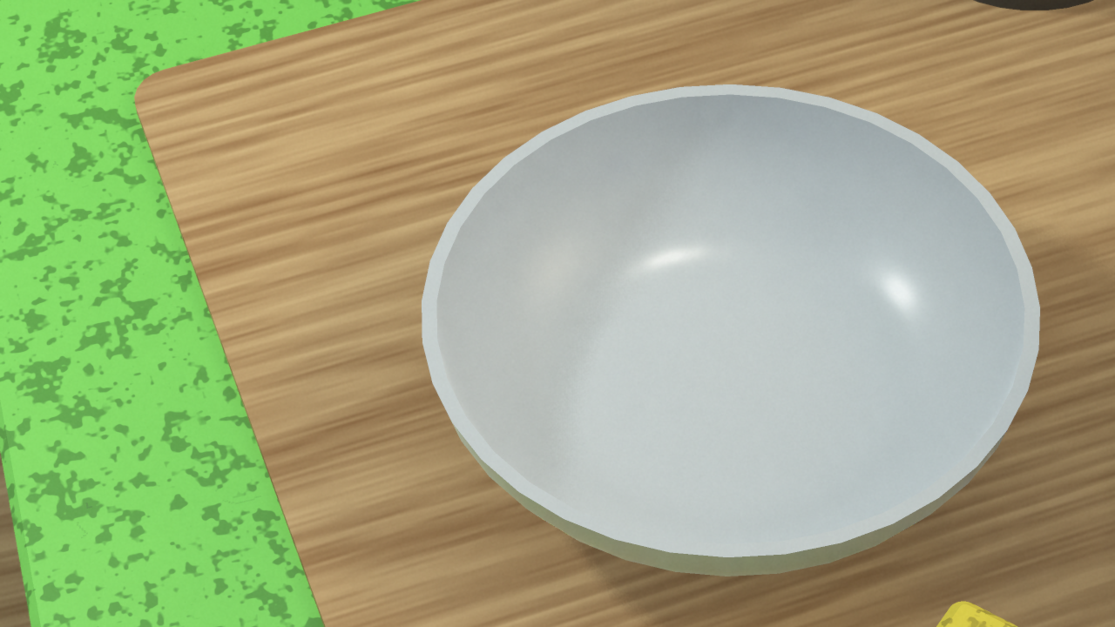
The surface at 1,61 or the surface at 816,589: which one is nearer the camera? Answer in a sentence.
Between the surface at 1,61 and the surface at 816,589, the one that comes first in depth is the surface at 816,589.
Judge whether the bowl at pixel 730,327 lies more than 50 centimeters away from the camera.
Yes.
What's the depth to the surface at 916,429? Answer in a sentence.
From where the picture was taken, the surface at 916,429 is about 57.5 centimeters away.
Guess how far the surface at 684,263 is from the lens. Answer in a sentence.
From where the picture was taken, the surface at 684,263 is about 60.9 centimeters away.
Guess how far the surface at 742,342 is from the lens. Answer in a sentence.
Looking through the camera, the surface at 742,342 is about 59.6 centimeters away.
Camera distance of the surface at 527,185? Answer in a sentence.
Relative to the camera, the surface at 527,185 sits at a depth of 59.7 centimeters.
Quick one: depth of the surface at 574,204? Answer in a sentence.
The camera sees the surface at 574,204 at a depth of 60.4 centimeters.
